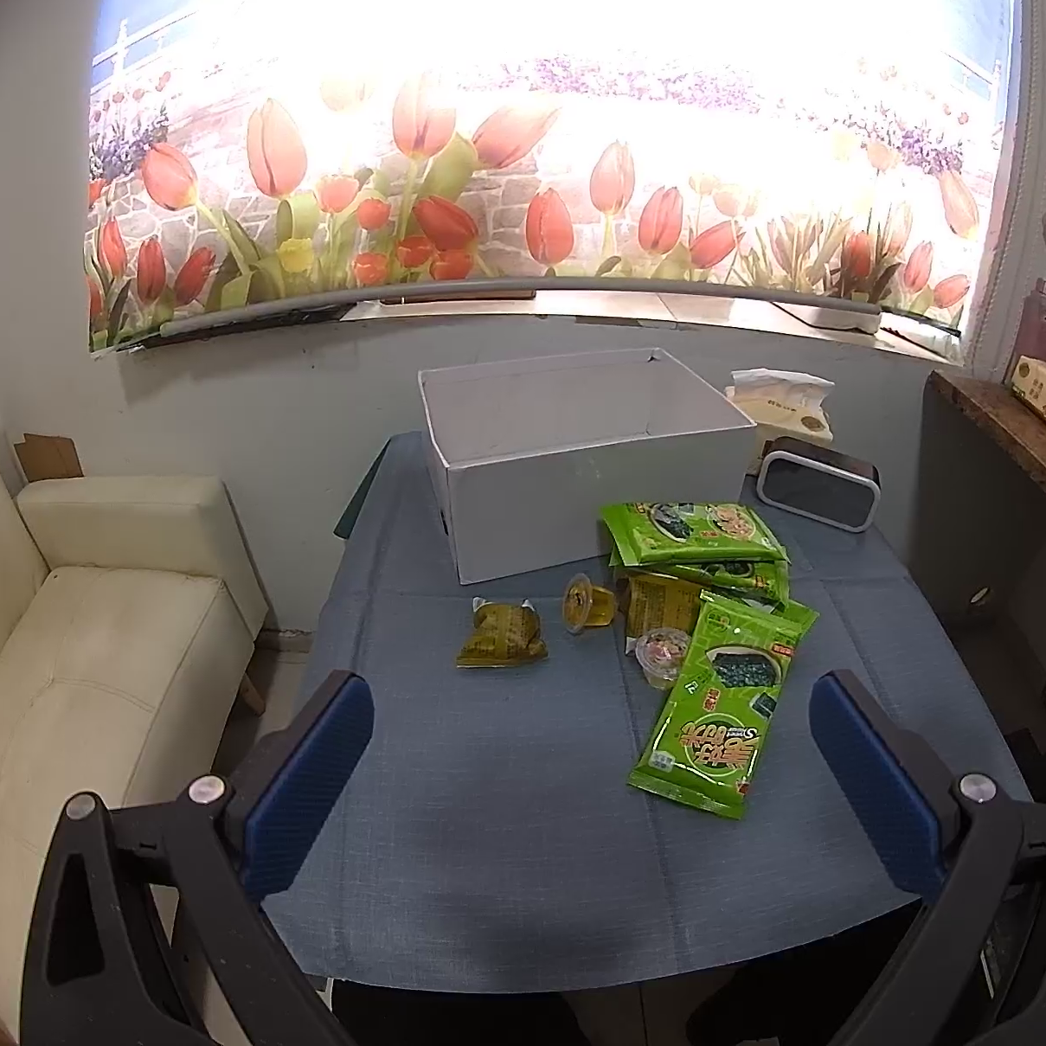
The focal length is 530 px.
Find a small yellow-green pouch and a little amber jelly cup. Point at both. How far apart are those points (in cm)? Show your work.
Small yellow-green pouch: at (499, 636), depth: about 37.3 cm
Little amber jelly cup: at (588, 603), depth: about 39.5 cm
Gap across the image: about 6.7 cm
Depth gap = 39.5 - 37.3 = 2.2 cm
Straight-line distance = sqrt(gap across the image^2 + depth gap^2) = sqrt(6.7^2 + 2.2^2) = 7.1 cm
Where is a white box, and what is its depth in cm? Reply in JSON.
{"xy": [580, 458], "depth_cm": 42.1}
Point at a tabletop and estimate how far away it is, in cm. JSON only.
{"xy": [467, 822], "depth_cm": 27.9}
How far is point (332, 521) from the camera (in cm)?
82.2
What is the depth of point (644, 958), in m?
0.22
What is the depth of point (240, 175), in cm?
45.1
